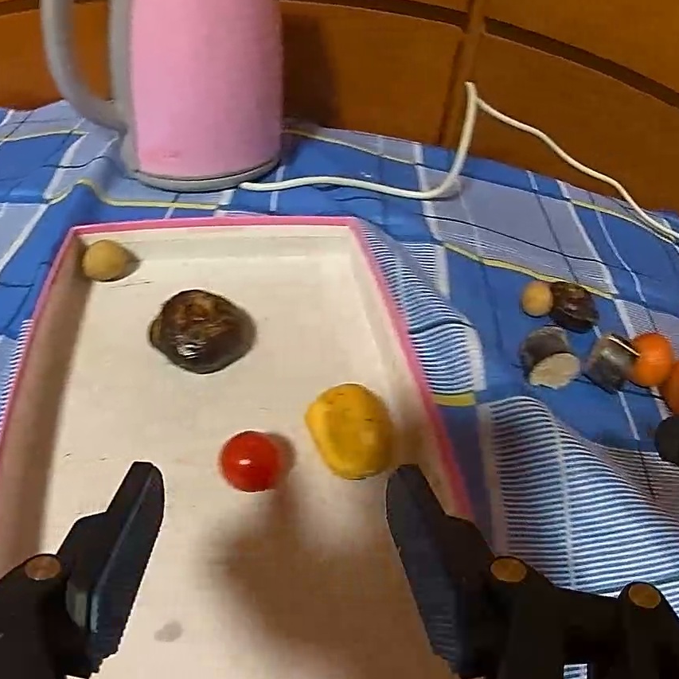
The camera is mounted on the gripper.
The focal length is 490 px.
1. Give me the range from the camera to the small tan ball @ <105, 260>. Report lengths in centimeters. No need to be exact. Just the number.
29
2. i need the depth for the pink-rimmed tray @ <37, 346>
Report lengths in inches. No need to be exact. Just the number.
9
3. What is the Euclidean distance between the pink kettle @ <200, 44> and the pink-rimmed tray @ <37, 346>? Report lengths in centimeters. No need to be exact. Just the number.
24
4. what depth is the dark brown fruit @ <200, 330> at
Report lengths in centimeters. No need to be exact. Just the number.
25
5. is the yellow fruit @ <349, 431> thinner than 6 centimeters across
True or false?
true
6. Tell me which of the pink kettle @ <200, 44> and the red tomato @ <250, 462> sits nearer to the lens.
red tomato
